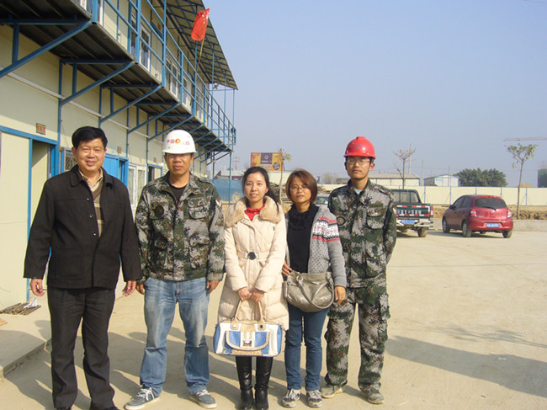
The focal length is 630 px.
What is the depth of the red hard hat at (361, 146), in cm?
428.0
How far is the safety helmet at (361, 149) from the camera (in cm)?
428.0
